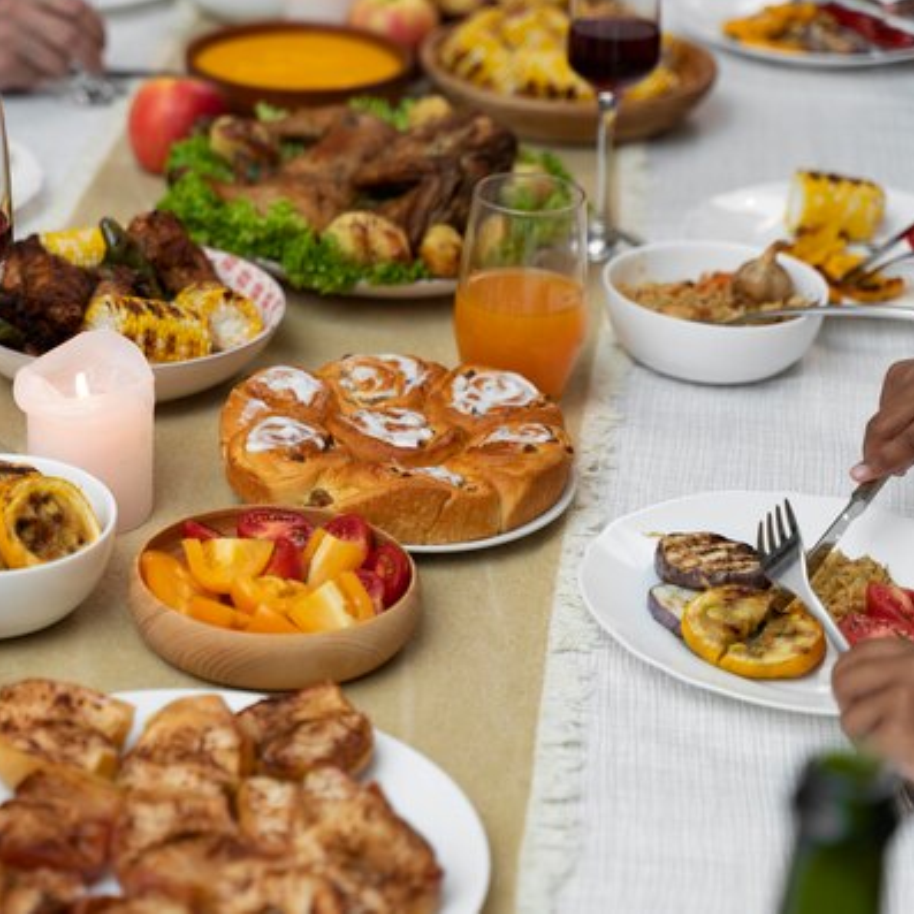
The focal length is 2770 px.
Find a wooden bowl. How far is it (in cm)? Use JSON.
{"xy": [581, 111], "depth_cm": 224.6}
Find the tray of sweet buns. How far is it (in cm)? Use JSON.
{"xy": [404, 445], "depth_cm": 166.0}
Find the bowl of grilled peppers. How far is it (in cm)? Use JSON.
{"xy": [130, 302], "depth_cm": 178.7}
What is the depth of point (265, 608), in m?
1.51
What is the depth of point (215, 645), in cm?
148.3
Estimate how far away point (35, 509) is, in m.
1.54
